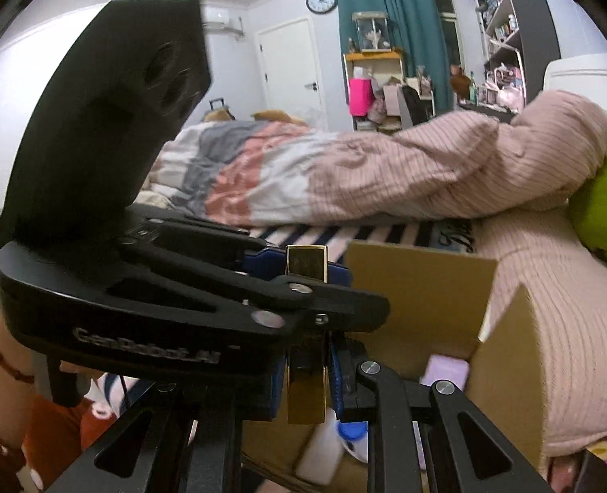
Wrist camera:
**I need to know which of pixel 465,367 and pixel 275,99 is farther from the camera.**
pixel 275,99

**I need to know which of pixel 337,384 and pixel 486,207 is farther from the camera.**
pixel 486,207

**I need to know which of pixel 255,122 and pixel 418,305 is farther from the camera.**
pixel 255,122

**Check: pixel 378,127 nearer than 4300 millimetres to camera? True or false?**
true

**dist pixel 378,127 to pixel 418,305? A rough figure will do. Say it as you would aloud.**
two thousand five hundred eighty-five millimetres

